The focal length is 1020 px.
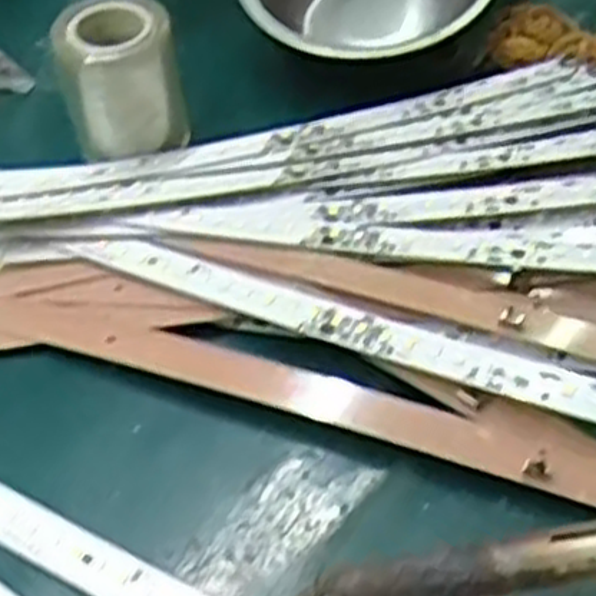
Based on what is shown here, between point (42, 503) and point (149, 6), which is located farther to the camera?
point (149, 6)

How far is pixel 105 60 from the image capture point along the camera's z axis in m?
0.45

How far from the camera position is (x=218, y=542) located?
0.35m

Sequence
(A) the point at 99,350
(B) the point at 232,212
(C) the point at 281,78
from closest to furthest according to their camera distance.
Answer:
(A) the point at 99,350 < (B) the point at 232,212 < (C) the point at 281,78

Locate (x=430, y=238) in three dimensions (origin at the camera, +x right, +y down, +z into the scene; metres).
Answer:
(0.054, -0.024, 0.413)

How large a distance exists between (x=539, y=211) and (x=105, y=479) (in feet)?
0.68

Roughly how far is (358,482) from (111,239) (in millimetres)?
154

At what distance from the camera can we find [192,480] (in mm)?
365

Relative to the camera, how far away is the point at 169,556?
1.128 feet

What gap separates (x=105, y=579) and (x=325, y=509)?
0.255ft

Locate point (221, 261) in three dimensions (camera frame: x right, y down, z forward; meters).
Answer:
(-0.031, -0.015, 0.418)

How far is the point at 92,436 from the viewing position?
0.38m

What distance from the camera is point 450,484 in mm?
354

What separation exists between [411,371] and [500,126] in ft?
0.50

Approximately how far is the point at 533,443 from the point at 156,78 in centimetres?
23.0

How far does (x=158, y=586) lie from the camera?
33.2 cm

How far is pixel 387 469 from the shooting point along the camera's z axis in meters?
0.36

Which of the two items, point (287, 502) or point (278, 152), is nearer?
point (287, 502)

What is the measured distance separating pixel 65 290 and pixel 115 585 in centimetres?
13.7

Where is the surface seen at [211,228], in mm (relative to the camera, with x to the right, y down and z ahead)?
(-37, -29, 432)

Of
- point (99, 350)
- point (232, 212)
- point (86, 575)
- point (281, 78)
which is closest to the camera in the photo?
point (86, 575)

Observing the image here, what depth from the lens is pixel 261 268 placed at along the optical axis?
1.353ft

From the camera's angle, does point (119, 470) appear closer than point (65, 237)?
Yes
